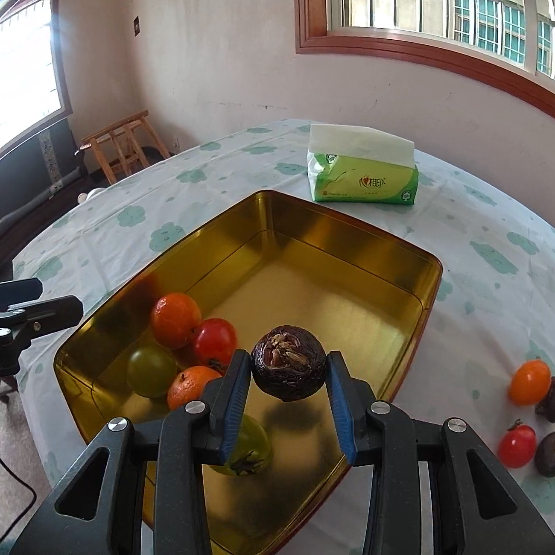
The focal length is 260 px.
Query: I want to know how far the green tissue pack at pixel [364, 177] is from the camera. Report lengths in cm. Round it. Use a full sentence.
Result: In camera coordinates, the green tissue pack at pixel [364, 177] has a depth of 28 centimeters.
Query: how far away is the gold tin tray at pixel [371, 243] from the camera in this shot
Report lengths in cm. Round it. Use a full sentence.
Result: The gold tin tray at pixel [371, 243] sits 20 centimeters from the camera.
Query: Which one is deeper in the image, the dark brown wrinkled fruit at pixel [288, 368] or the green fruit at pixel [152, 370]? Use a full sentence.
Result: Of the pair the green fruit at pixel [152, 370] and the dark brown wrinkled fruit at pixel [288, 368], the one farther out is the green fruit.
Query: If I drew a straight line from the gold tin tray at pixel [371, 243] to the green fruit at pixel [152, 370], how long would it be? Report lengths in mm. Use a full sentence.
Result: A string stretched from the gold tin tray at pixel [371, 243] to the green fruit at pixel [152, 370] would measure 185 millimeters.
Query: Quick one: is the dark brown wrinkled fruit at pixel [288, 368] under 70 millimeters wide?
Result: yes
